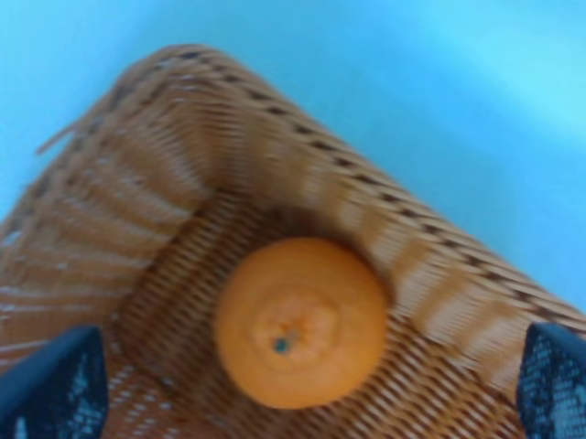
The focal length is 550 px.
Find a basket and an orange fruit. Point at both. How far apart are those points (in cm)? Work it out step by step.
Basket: pixel (192, 166), depth ≈ 28.8 cm
Orange fruit: pixel (299, 326), depth ≈ 25.2 cm
Offset in the image plane ≈ 9.5 cm
Depth offset = 28.8 - 25.2 = 3.6 cm
Straight-line distance = √(offset in the image plane² + depth offset²) = √(9.5² + 3.6²) = 10.2 cm
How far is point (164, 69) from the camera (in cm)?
22.1
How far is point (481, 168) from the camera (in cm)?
31.8
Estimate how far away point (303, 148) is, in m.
0.233
